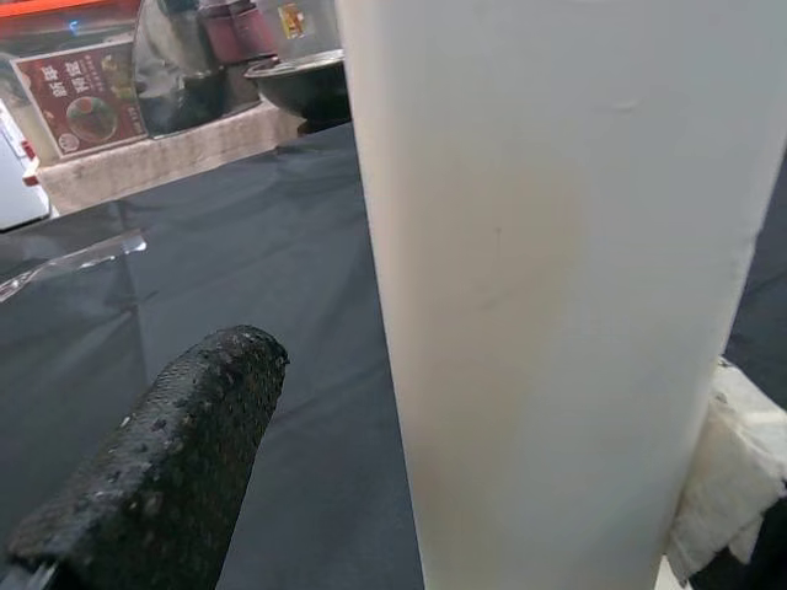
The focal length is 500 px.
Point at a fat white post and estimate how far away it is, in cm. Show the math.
Pixel: (555, 283)
Edge pixels: (380, 295), (740, 295)
Span in pixels = 740 − 380 = 360 px
Real span ≈ 4.5 cm
Depth = focal length × real span ÷ span in pixels = 500 × 4.5 ÷ 360 = 6.2 cm
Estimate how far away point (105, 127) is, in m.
1.041
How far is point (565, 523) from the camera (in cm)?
7.6
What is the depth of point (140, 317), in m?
0.353
